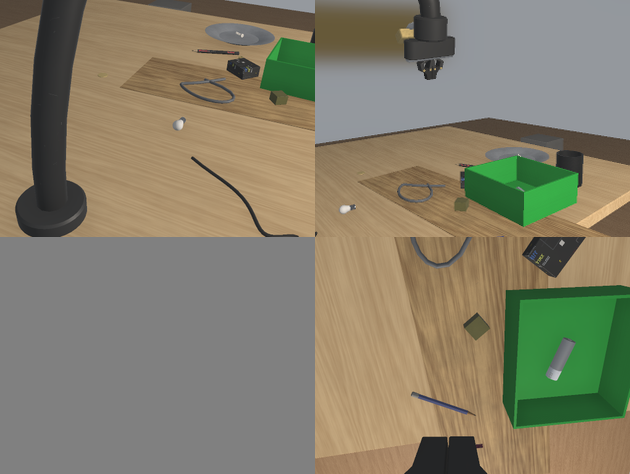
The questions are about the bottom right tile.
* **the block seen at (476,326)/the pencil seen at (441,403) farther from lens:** the pencil
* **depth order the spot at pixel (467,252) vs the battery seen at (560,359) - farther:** the battery seen at (560,359)
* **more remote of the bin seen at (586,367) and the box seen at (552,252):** the bin
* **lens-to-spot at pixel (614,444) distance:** 166.5 cm
